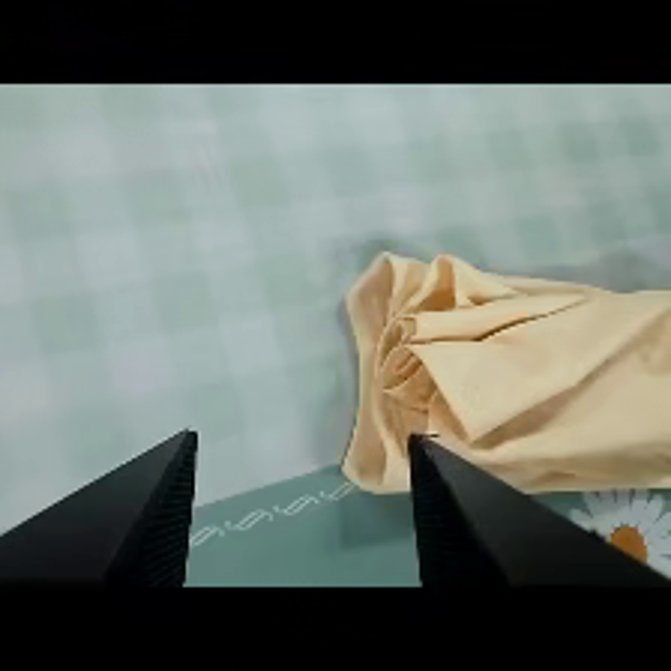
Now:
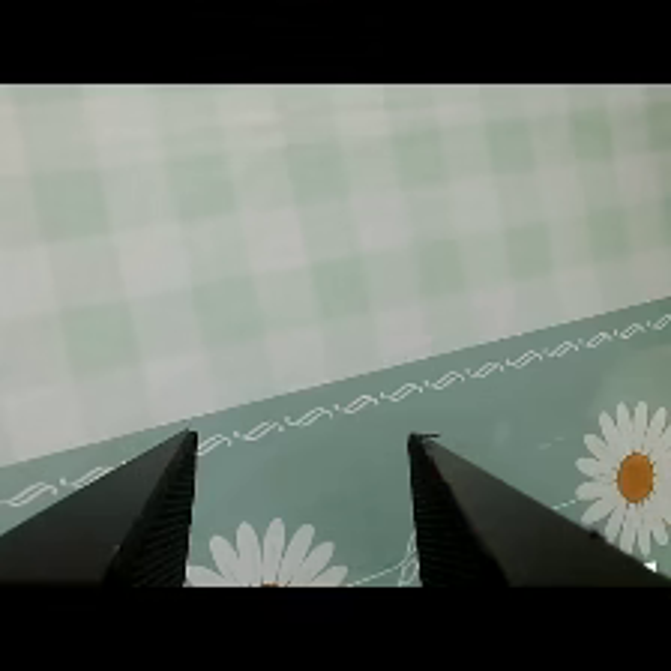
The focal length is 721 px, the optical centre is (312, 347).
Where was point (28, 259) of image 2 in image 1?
[30, 372]
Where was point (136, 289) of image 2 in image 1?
[128, 393]
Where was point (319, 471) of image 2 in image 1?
[308, 557]
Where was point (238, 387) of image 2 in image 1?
[226, 480]
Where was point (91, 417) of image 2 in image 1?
hidden
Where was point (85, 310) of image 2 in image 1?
[82, 415]
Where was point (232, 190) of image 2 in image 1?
[213, 300]
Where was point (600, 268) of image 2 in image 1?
hidden
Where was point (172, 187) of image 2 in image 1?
[158, 301]
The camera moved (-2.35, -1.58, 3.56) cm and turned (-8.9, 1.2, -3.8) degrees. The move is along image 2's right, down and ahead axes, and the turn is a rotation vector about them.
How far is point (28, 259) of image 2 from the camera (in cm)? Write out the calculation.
Match in image 1: (30, 372)
Lens distortion: small
Corrected for the turn = (30, 372) rotated by (8.9, -1.2, 3.8) degrees = (13, 240)
Parallax in y = 240 - 259 = -19 px
Pixels from centre = 240 - 347 = -107 px
Depth = (focal length * move down - pixels from centre * move ahead) / parallax = (721 * (-1.58) - (-107) * 3.56) / (-19) = (-1139.18 - (-380.92)) / (-19) = -758.26 / (-19) = 39.9 cm
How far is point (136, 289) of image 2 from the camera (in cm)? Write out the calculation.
Match in image 1: (128, 393)
Lens distortion: small
Corrected for the turn = (128, 393) rotated by (8.9, -1.2, 3.8) degrees = (112, 268)
Parallax in x = 112 - 136 = -24 px
Pixels from centre = 112 - 312 = -200 px
Depth = (focal length * move right - pixels from centre * move ahead) / parallax = (721 * (-2.35) - (-200) * 3.56) / (-24) = (-1694.35 - (-712)) / (-24) = -982.35 / (-24) = 40.9 cm
